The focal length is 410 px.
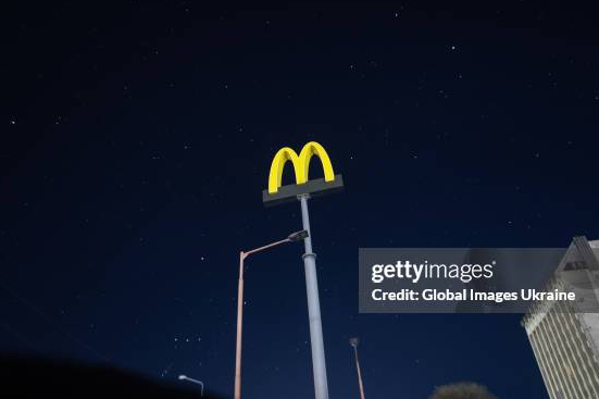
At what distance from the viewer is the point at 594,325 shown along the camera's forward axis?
217 ft

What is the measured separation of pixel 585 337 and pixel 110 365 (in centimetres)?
8442

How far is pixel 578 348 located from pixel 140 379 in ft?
293

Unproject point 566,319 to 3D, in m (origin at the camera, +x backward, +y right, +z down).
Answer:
(-75.27, 49.28, 22.01)

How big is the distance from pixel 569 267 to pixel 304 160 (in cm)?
8100

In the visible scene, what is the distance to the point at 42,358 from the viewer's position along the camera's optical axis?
154 cm

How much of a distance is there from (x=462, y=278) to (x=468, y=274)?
0.45 meters

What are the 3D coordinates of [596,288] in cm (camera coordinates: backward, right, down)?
(-6858, 4976, 1493)

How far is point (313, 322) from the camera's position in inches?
284

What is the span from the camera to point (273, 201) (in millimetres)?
8812

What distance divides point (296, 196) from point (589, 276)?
80093mm

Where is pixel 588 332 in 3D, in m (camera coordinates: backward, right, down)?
(-66.03, 46.77, 21.43)

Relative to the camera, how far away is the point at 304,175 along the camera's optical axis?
29.9 ft

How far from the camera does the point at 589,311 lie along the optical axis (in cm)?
6770

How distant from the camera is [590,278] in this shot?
229ft

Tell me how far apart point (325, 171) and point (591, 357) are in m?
79.2

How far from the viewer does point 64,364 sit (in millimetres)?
1548

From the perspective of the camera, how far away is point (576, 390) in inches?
2999
